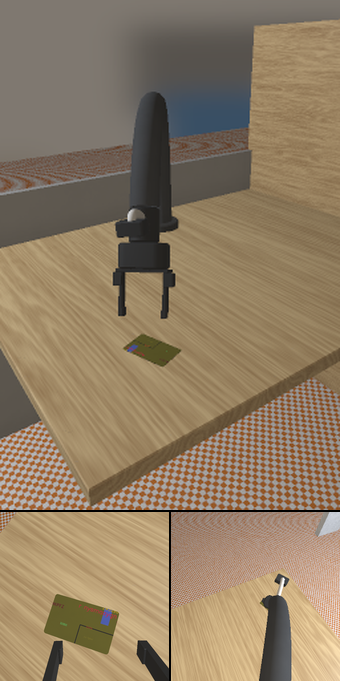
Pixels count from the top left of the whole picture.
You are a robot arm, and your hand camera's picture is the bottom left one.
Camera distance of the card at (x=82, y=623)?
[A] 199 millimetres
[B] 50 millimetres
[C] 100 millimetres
A
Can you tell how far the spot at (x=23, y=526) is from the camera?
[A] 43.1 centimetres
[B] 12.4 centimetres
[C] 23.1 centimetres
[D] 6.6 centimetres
C
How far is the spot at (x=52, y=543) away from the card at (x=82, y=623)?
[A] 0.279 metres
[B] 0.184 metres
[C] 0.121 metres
C
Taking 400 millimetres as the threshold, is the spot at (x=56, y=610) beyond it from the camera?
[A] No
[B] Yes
A
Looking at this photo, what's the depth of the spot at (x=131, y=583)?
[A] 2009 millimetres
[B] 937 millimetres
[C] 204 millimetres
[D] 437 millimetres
C
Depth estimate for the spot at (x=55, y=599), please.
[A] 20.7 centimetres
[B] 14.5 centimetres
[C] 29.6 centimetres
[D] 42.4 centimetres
A
